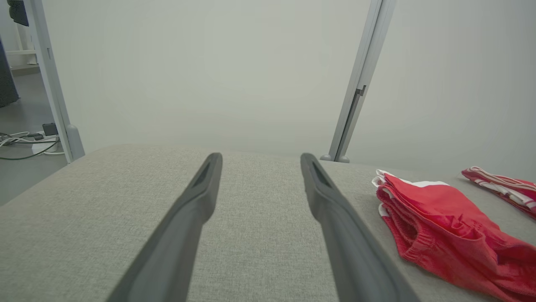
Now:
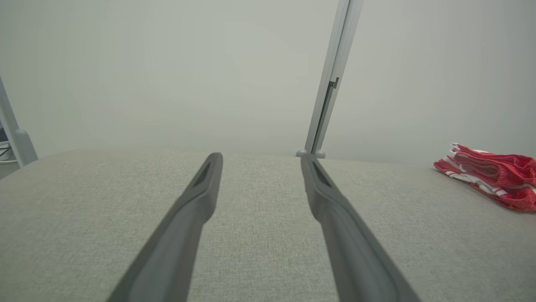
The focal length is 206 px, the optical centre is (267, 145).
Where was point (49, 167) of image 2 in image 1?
[107, 156]
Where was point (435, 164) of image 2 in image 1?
[463, 173]
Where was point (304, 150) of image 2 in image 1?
[328, 155]
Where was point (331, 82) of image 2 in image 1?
[357, 89]
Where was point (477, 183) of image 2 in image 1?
[507, 193]
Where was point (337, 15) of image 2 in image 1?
[367, 25]
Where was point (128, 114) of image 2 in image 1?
[167, 114]
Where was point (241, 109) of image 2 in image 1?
[270, 113]
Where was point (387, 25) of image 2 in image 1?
[416, 35]
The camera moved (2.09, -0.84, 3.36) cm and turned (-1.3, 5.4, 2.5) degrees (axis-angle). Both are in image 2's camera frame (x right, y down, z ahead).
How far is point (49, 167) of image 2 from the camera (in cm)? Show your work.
Same point in image 1: (107, 156)
Lens distortion: too large to triangulate
Depth by eye ≈ 32.7 cm
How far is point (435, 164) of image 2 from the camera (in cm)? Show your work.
Same point in image 1: (463, 173)
Lens distortion: too large to triangulate
Depth by eye ≈ 48.5 cm
